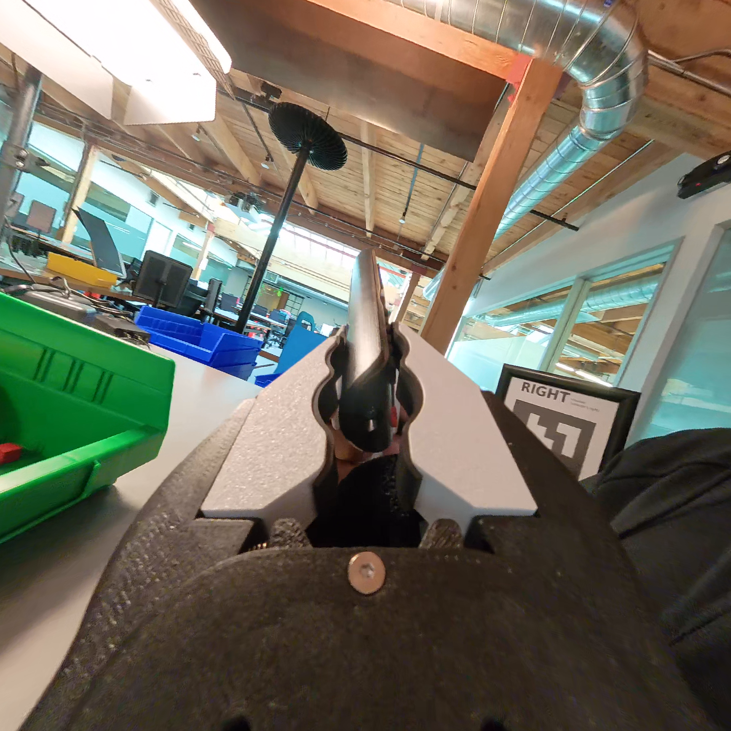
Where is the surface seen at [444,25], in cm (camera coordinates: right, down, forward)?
(45.2, -195.2, 176.2)

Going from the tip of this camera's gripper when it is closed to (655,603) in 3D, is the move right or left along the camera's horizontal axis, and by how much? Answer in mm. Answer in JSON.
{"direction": "right", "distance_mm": 190}

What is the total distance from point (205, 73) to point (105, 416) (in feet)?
1.915

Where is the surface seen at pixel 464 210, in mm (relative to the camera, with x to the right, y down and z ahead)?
(1369, -2144, 4249)

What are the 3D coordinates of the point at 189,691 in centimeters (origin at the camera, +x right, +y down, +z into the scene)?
(-2.3, 4.2, 3.9)

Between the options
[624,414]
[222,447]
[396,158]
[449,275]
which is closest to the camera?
[222,447]

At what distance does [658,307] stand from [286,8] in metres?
3.087

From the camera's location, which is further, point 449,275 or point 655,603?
point 449,275

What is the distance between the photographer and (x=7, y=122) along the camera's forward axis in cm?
483.9

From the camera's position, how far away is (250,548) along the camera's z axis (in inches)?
2.41

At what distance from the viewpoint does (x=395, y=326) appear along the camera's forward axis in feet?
0.437

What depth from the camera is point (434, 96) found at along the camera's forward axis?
205.6 cm

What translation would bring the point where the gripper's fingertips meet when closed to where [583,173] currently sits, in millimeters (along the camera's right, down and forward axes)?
(2065, -1804, 2749)

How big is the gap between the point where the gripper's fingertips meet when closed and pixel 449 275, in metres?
1.748

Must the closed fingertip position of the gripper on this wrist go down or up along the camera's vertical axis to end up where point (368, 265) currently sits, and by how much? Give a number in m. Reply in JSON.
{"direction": "up", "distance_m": 0.032}

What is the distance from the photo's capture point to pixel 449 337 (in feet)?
5.793

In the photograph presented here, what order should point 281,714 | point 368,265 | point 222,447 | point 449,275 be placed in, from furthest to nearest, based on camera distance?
point 449,275, point 368,265, point 222,447, point 281,714

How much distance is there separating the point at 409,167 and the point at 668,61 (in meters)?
2.668

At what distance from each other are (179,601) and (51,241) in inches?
242.02

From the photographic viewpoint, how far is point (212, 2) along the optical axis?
6.726 feet

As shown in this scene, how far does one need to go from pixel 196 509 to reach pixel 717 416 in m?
2.387

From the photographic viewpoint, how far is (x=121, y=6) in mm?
403

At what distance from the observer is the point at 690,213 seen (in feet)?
6.375

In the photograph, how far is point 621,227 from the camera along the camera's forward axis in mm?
2523

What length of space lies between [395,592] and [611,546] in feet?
0.136

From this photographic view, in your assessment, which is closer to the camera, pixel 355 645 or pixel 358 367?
pixel 355 645
